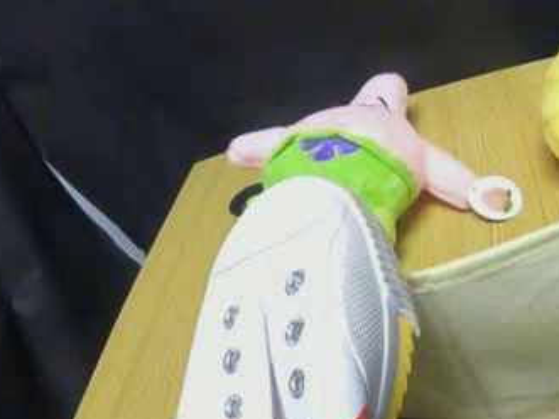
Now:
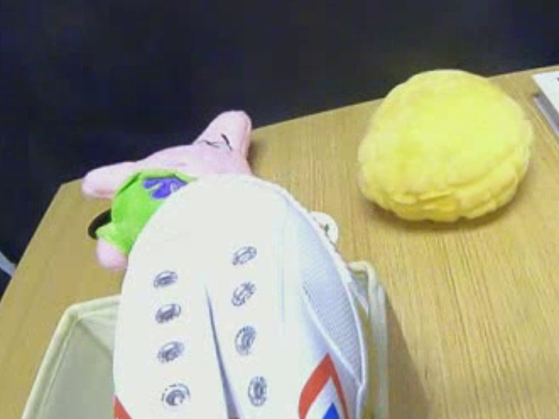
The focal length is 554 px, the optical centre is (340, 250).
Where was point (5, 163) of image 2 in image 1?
[131, 144]
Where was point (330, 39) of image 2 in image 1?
[480, 1]
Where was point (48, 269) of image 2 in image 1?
[183, 255]
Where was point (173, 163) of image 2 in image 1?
[333, 123]
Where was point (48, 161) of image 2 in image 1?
[176, 141]
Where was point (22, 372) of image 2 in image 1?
[157, 364]
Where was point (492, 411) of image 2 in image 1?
out of view
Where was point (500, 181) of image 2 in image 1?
out of view
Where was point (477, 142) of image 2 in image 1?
out of view
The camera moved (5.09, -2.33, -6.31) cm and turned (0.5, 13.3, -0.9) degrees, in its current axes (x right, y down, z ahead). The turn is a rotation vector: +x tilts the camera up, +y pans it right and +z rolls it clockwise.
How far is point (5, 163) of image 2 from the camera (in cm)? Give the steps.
Match in image 1: (131, 144)
Lens distortion: too large to triangulate
Depth ≈ 85.7 cm
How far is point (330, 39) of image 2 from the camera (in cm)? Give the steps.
Match in image 1: (480, 1)
Lens distortion: too large to triangulate
Depth ≈ 73.3 cm
